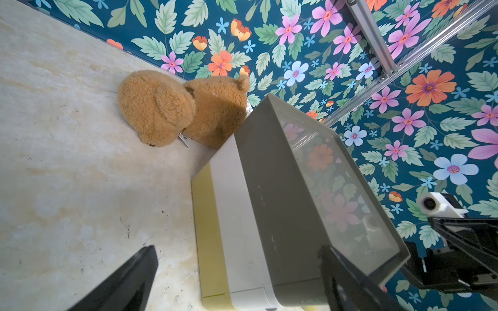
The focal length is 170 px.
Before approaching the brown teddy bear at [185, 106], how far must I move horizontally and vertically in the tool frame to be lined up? left: 8.4 cm, up: 3.3 cm
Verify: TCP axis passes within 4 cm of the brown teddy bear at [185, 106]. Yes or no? no
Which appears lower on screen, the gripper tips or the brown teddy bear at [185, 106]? the gripper tips
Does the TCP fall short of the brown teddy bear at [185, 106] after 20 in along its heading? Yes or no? no
